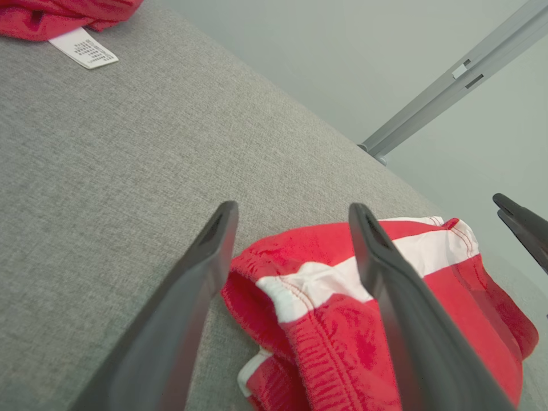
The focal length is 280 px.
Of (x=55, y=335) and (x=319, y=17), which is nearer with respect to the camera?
(x=55, y=335)

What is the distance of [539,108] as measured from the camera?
52.8 cm

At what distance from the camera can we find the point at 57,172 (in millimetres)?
135

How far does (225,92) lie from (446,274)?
0.892 feet

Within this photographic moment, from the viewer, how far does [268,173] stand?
215 mm

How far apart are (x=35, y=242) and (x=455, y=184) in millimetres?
823

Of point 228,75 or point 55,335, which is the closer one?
point 55,335

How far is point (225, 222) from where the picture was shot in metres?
0.095

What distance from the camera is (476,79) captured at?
0.520 metres

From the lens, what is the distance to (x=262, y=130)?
0.790 ft

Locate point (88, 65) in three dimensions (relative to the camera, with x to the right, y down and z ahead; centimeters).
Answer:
(-11.7, -8.9, 17.3)

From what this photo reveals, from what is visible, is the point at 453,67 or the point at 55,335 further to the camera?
the point at 453,67

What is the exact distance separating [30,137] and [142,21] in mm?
155

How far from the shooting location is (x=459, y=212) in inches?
30.02

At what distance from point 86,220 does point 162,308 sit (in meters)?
0.092

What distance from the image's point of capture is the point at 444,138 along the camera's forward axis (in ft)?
2.044

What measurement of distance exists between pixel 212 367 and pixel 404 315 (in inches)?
3.96

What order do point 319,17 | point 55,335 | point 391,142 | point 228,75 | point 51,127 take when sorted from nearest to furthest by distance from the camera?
point 55,335, point 51,127, point 228,75, point 319,17, point 391,142

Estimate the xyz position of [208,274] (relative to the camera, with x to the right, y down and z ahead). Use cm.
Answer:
(-1.8, 1.9, 7.8)

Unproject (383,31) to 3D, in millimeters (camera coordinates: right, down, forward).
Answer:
(200, -319, 487)

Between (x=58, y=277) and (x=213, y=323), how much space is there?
7.0cm

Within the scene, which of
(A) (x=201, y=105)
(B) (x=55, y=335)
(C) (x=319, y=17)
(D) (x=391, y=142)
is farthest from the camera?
(D) (x=391, y=142)

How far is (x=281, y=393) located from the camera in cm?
11.7
